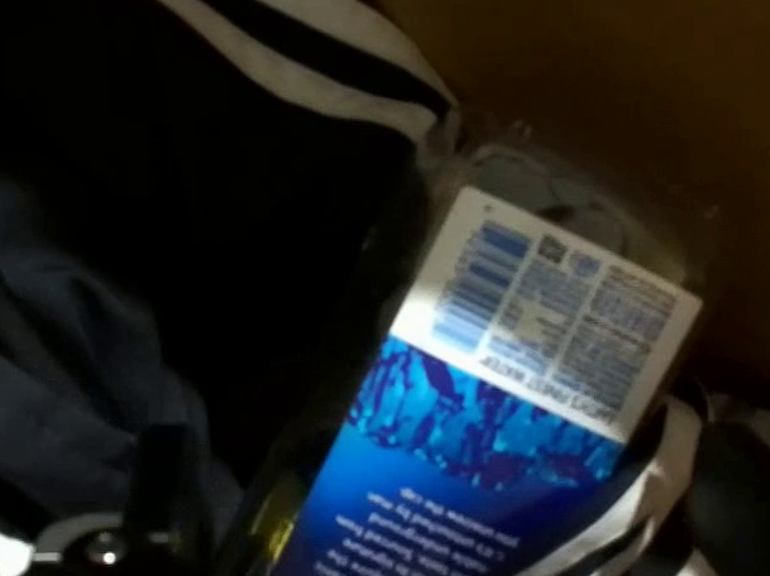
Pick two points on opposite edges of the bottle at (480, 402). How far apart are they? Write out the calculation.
Actual size ≈ 5.0 cm
Edges: (380, 341), (606, 478)
Size in pixels = √((606 - 380)² + (478 - 341)²) = 264 px
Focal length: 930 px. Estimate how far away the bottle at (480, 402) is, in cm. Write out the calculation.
Depth = focal length × actual size / size in pixels = 930 × 5.0 / 264 = 17.6 cm
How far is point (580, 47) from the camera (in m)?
0.170
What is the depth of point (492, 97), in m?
0.204
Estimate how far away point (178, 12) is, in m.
0.199
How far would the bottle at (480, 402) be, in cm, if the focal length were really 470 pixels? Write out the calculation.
Depth = focal length × actual size / size in pixels = 470 × 5.0 / 264 = 8.9 cm
